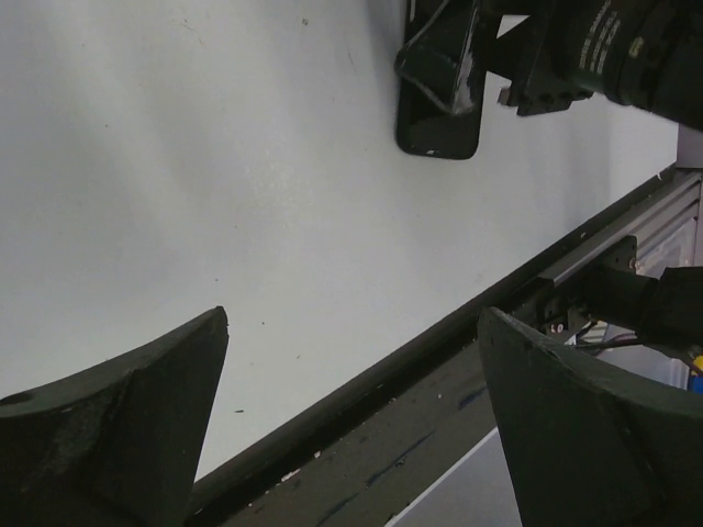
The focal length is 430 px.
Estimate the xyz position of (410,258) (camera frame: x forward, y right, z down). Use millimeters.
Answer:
(345, 44, -7)

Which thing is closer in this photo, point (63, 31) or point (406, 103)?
point (63, 31)

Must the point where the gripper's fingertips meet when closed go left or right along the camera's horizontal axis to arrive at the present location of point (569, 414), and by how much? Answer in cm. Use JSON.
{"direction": "right", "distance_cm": 4.4}

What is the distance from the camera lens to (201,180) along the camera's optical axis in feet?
0.798

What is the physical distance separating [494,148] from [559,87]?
13.1cm

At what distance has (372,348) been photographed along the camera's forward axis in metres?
0.342

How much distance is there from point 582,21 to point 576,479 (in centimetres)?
21.9

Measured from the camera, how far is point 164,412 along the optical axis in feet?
0.336

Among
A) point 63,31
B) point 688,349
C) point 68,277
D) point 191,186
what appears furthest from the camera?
point 688,349

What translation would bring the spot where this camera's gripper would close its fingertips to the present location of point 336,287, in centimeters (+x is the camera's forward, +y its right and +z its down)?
(16.1, -1.2, -0.3)

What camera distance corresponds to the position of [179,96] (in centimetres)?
22.8

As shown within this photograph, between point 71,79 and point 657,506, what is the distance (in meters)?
0.258

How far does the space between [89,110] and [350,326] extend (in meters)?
0.211

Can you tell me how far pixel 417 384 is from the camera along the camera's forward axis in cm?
37.8

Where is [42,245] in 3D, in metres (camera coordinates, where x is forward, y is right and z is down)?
(0.208, -0.153, -0.011)

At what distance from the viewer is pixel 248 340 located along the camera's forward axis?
0.280m

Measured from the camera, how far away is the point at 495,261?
40.7cm

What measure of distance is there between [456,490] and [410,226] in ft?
0.964

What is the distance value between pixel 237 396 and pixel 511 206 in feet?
0.959

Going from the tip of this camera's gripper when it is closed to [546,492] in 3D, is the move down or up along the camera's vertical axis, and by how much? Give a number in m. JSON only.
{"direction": "down", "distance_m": 0.033}

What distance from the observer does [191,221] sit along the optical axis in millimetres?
245

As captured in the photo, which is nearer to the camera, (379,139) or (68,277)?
(68,277)

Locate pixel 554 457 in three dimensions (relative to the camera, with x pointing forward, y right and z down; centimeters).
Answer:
(9.1, 4.3, 4.1)

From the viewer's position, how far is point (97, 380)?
0.283 ft

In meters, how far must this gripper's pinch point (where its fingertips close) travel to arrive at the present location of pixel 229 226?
0.138

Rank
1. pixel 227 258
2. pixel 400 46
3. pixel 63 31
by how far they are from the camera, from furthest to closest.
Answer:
1. pixel 400 46
2. pixel 227 258
3. pixel 63 31

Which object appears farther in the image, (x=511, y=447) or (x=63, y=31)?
(x=63, y=31)
